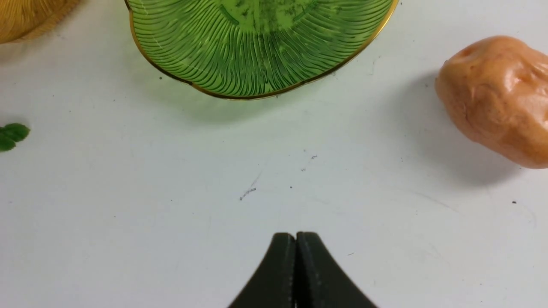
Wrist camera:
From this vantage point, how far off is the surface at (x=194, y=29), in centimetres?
34.6 cm
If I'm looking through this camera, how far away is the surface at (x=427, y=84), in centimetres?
29.6 cm
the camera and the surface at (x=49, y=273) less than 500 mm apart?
yes
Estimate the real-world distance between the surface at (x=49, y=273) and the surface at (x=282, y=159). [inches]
9.7 in
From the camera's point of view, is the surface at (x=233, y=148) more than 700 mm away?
no
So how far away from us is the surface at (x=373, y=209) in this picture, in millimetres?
294 mm
